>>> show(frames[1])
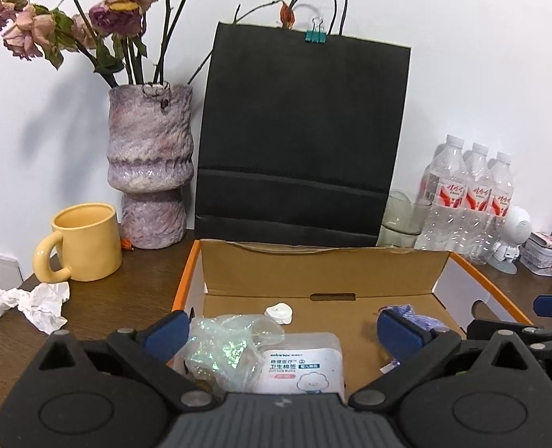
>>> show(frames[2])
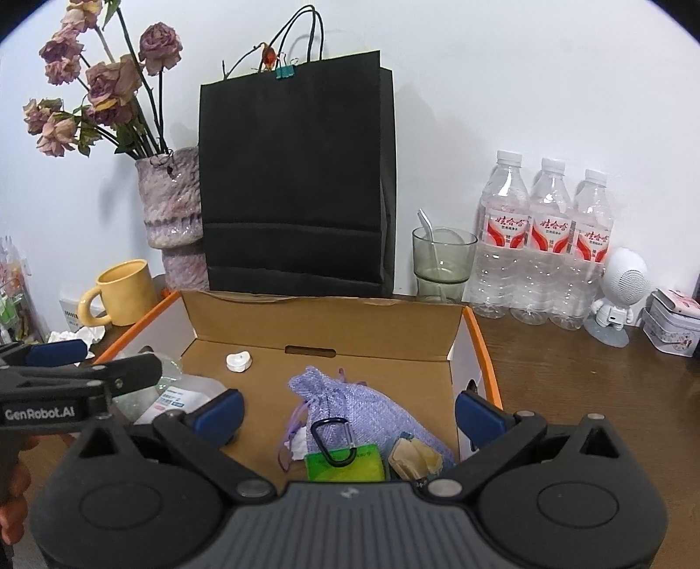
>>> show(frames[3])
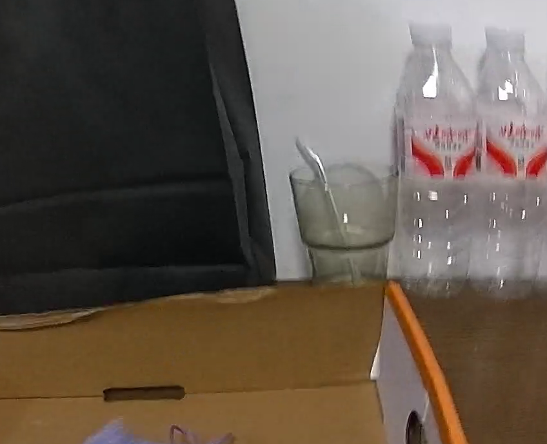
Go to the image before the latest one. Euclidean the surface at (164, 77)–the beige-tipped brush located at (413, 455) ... 69 centimetres
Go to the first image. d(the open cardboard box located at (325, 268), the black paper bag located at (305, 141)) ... 16 centimetres
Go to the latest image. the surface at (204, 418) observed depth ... 27 centimetres
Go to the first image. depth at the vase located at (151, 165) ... 36 centimetres
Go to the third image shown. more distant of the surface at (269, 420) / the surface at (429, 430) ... The surface at (269, 420)
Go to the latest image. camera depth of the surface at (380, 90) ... 39 centimetres
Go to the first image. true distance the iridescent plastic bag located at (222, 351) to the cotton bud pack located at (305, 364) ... 6 centimetres
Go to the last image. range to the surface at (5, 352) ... 29 centimetres
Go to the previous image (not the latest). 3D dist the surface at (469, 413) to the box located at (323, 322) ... 24 centimetres
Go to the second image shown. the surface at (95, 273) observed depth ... 72 centimetres
